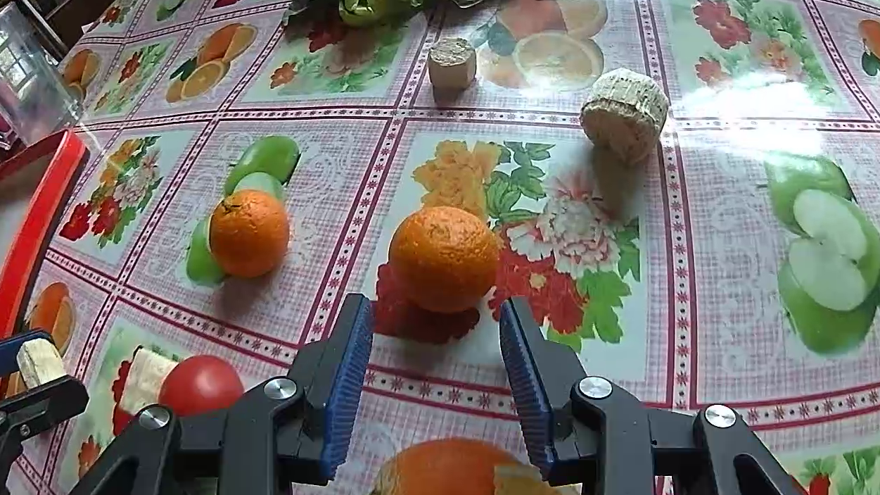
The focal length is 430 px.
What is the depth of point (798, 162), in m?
0.13
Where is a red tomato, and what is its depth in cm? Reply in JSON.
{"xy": [203, 381], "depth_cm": 11.3}
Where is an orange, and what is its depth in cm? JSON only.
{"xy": [442, 251], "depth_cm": 12.6}
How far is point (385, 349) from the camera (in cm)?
13.7
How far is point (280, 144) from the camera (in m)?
0.21
